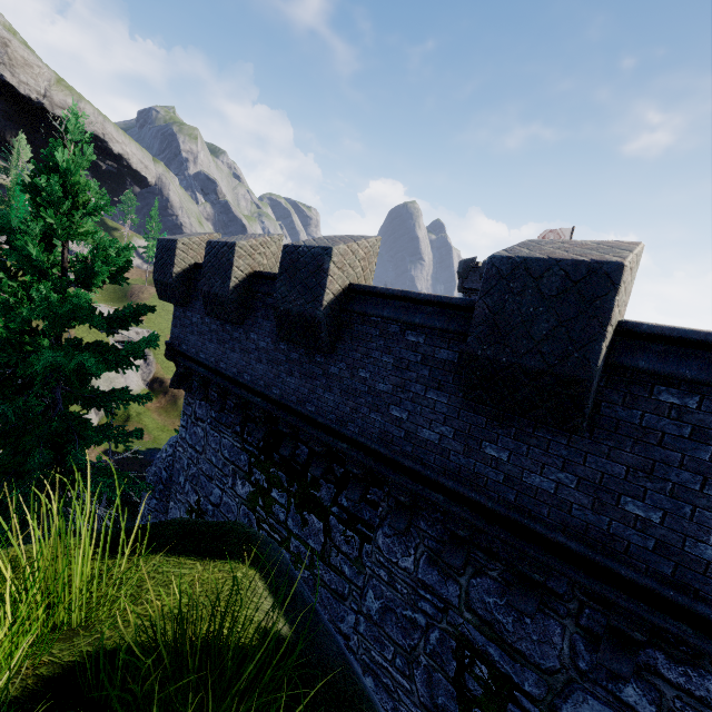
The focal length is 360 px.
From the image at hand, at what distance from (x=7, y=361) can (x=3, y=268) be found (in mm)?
2481

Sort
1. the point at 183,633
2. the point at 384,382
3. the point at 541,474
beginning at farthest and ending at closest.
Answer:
the point at 384,382 → the point at 541,474 → the point at 183,633

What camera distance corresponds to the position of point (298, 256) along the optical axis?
252 inches

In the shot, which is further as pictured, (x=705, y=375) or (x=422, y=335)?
(x=422, y=335)

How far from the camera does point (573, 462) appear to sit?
4.05 m

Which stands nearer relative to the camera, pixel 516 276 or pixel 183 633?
pixel 183 633

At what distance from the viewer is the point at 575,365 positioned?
11.8ft

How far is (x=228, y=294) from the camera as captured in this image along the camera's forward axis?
791 centimetres

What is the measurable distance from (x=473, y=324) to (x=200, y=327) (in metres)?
7.83

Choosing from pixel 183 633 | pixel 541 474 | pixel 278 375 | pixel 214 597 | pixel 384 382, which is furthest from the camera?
pixel 278 375

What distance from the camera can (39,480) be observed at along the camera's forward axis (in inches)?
322

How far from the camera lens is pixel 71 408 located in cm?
3459

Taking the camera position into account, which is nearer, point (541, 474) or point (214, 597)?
point (214, 597)

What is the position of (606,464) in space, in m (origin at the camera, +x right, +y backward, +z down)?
(2.71, -3.85, 1.17)

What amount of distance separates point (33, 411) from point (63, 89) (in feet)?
285

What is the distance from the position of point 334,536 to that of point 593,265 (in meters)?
6.31

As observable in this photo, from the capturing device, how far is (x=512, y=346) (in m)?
4.01

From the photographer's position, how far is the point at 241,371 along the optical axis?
8367mm

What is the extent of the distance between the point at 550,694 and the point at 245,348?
7.75 metres

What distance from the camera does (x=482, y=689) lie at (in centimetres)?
511

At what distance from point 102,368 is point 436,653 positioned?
9231 millimetres

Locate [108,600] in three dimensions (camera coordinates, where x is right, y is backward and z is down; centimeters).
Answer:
(-159, -228, 156)

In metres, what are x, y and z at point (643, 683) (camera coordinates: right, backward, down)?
(3.22, -3.98, 3.67)
